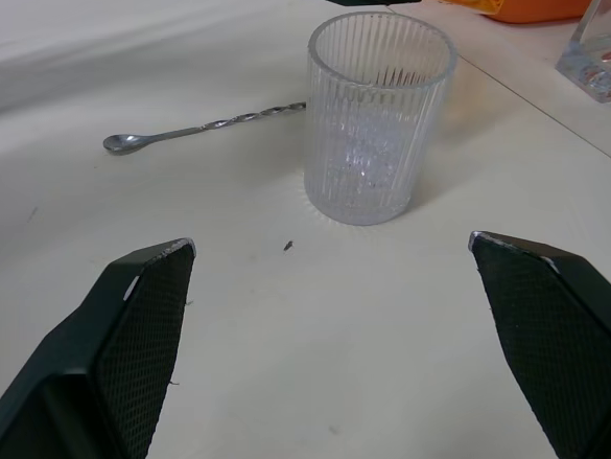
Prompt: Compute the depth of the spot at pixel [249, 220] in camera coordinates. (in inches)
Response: 9.6 in

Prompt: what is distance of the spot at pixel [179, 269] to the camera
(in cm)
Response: 9.2 cm

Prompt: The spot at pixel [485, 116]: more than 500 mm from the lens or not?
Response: no

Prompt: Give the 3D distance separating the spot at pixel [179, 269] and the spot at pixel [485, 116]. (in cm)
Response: 28.7 cm

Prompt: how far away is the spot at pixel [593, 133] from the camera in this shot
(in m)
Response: 0.300 m

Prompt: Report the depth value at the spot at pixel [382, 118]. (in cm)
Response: 18.3 cm

